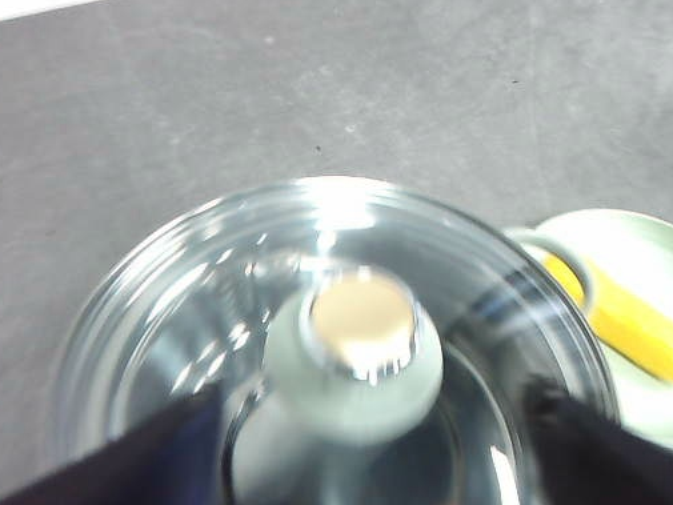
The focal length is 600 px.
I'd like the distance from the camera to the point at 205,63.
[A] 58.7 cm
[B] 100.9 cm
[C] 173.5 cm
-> [A]
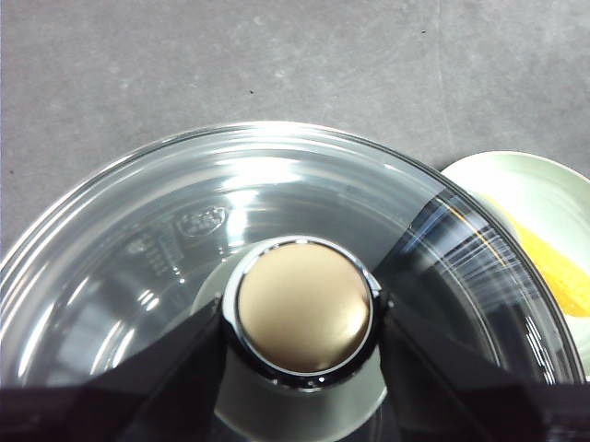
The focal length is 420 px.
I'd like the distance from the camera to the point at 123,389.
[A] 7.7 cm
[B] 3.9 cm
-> [A]
